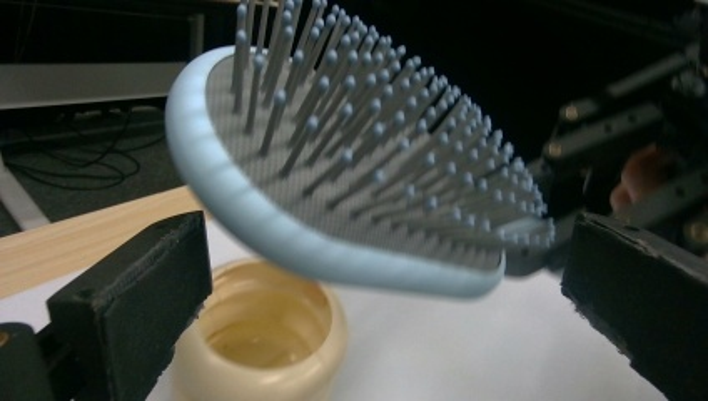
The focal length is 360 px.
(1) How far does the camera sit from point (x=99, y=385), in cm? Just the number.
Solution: 6.4
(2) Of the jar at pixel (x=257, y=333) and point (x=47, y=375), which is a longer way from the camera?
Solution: jar at pixel (x=257, y=333)
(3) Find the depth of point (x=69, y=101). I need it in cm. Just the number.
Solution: 133.9
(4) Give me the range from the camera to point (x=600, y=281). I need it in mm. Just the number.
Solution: 89
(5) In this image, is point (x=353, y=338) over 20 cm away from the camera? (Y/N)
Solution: Y
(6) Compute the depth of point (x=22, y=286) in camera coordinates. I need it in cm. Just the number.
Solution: 30.4
